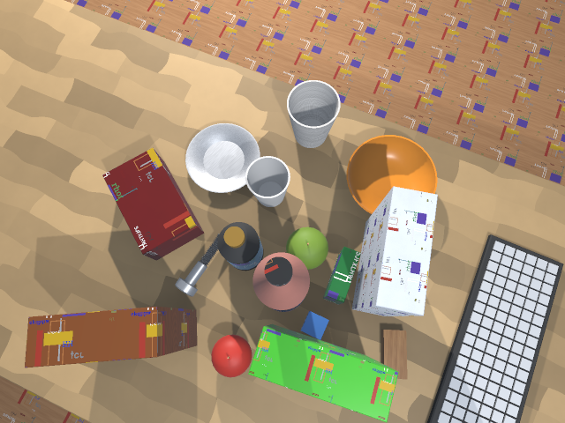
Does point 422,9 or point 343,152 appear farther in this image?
point 422,9

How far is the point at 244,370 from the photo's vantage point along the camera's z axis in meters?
0.65

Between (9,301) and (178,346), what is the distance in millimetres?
368

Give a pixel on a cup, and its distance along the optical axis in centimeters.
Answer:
(268, 180), 76.2 centimeters

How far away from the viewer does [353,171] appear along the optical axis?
2.466 ft

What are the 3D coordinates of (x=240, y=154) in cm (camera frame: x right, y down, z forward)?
(-8.1, -11.0, 78.4)

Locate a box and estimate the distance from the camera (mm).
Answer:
(324, 371), 475 mm

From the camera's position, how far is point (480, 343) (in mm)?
673

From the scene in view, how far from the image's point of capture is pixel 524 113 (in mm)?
1580

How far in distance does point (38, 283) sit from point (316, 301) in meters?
0.50

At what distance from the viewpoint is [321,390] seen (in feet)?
1.54

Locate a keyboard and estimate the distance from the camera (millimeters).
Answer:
(498, 337), 675 millimeters

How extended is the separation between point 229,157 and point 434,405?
1.835ft

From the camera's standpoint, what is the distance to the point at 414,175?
0.76 metres

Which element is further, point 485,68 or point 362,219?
point 485,68

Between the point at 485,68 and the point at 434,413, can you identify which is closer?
the point at 434,413

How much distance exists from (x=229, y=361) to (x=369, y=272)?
0.26 meters

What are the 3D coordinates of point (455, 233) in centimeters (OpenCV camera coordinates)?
(31.4, 4.1, 73.8)

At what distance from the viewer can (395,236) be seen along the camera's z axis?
1.727ft

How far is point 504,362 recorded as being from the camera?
665mm
